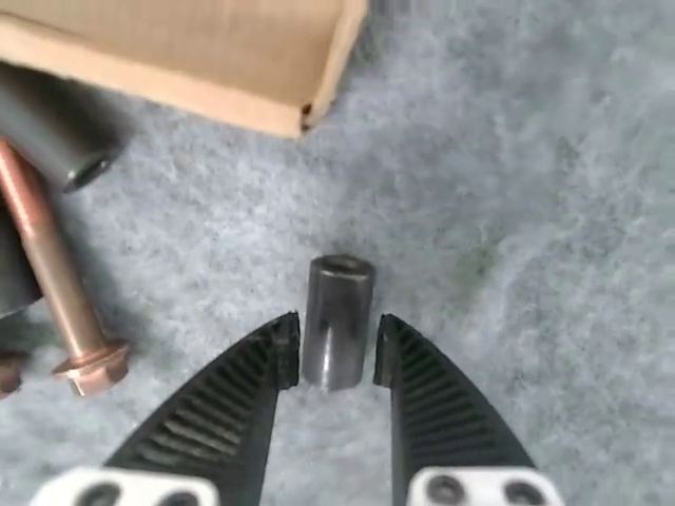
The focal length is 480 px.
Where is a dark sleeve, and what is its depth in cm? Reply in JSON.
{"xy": [338, 317], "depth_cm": 12.2}
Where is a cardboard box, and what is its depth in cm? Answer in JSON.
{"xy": [212, 54], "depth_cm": 12.3}
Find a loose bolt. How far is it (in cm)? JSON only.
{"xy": [53, 274], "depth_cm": 13.4}
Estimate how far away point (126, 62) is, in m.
0.08
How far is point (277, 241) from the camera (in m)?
0.14
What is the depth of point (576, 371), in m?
0.15
